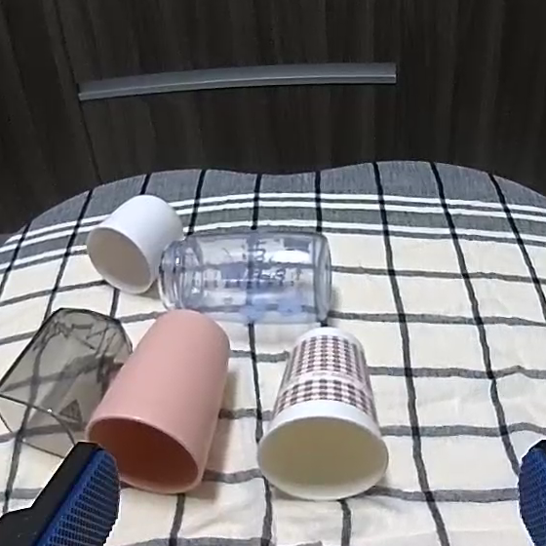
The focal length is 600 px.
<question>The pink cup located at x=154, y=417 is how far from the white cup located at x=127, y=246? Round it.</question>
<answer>Around 19 centimetres.</answer>
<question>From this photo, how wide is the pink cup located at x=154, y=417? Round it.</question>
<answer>Around 7 centimetres.</answer>
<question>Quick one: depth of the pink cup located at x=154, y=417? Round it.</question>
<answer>Around 32 centimetres.</answer>
